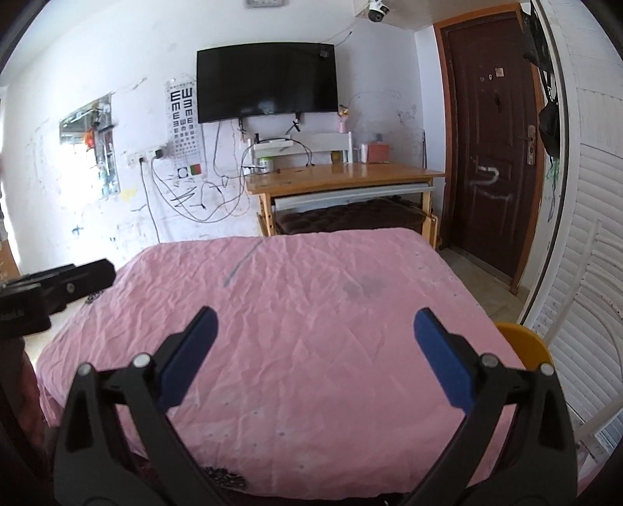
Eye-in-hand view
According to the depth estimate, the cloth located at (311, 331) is 0.22 m from the camera.
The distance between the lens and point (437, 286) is 0.27 m.
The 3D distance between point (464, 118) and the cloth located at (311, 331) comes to 2.04 m.
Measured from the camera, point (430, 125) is 1.78 m away.
